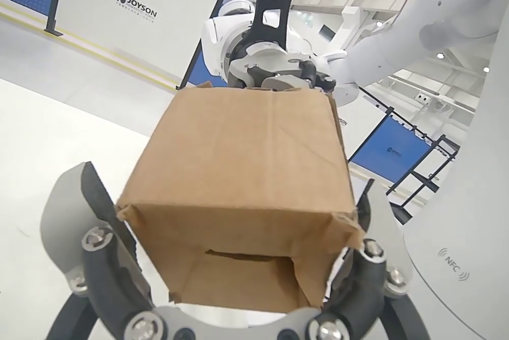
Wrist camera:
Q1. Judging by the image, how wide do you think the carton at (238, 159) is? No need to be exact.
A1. 7 centimetres.

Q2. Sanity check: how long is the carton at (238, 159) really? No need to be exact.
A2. 10 centimetres.

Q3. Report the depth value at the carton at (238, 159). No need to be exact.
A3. 8 centimetres.

